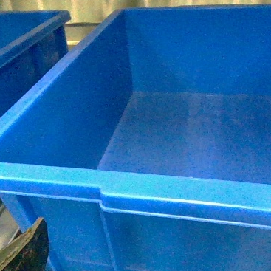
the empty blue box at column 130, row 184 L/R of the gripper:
Left.
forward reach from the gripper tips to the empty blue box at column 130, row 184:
0.069m.
